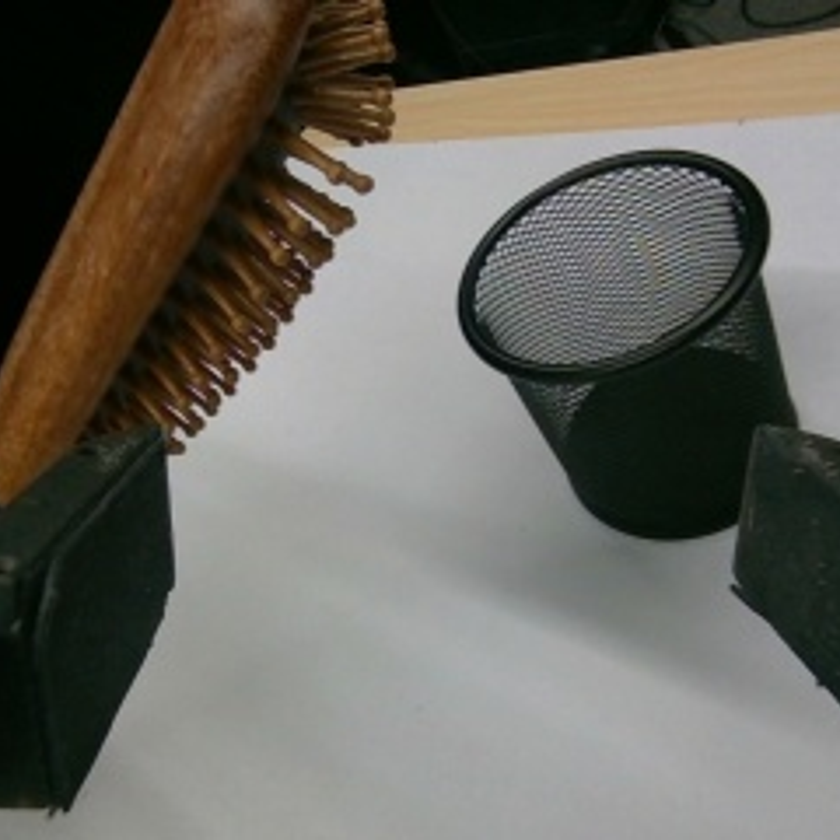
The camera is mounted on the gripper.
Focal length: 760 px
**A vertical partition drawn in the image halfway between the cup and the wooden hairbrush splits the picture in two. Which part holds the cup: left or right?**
right

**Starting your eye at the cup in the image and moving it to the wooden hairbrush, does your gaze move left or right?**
left

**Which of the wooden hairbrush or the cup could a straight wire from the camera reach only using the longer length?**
the cup

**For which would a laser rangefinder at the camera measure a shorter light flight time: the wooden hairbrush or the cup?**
the wooden hairbrush

